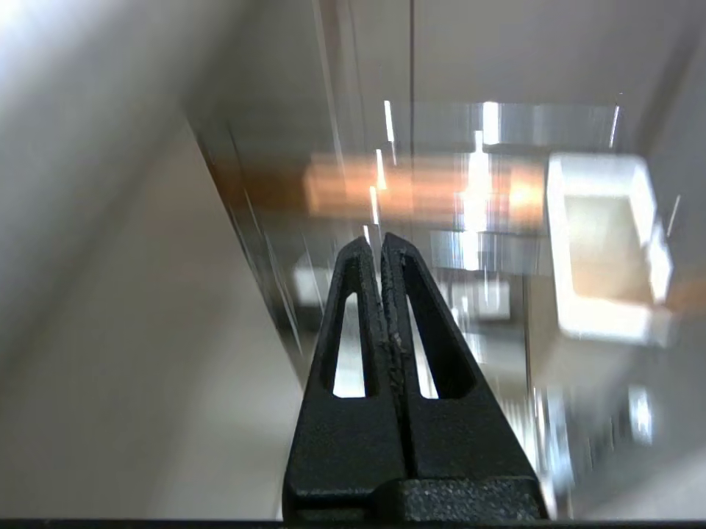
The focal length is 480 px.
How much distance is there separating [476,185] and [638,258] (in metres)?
0.146

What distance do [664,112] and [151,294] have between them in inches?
23.20

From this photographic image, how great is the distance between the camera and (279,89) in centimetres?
52.7

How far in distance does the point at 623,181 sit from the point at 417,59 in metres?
0.261

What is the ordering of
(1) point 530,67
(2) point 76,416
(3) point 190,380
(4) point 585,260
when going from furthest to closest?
1. (1) point 530,67
2. (4) point 585,260
3. (3) point 190,380
4. (2) point 76,416

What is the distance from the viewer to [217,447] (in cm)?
27.9

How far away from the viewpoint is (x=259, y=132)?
0.564 metres

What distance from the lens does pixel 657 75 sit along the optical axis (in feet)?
1.705

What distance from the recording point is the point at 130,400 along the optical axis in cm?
18.8

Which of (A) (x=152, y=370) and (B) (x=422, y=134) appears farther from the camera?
(B) (x=422, y=134)

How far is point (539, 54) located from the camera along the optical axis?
522 mm

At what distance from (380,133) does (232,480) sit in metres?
0.463

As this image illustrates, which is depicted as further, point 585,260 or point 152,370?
point 585,260

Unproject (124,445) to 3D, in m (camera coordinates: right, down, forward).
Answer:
(-0.091, 0.072, 0.186)

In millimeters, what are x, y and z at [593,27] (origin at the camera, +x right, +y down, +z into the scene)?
(241, -239, 492)

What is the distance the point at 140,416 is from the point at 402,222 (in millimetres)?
315

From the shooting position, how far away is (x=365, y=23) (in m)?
0.522

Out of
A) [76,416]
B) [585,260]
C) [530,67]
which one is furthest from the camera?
[530,67]

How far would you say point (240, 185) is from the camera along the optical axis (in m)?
0.478

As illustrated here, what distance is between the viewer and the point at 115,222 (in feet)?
0.554

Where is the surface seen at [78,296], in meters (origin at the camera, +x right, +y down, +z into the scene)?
(-0.090, 0.010, 0.152)

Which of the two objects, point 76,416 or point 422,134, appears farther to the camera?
point 422,134

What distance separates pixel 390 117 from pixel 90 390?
0.525 meters
